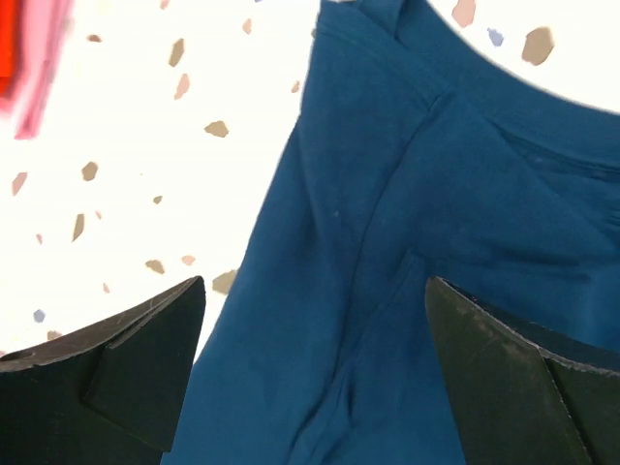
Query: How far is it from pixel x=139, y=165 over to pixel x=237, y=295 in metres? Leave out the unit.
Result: 0.117
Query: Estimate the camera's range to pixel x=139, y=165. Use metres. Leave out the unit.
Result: 0.267
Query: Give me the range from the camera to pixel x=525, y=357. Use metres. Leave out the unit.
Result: 0.077
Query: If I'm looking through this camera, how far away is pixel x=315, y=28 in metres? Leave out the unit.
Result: 0.217
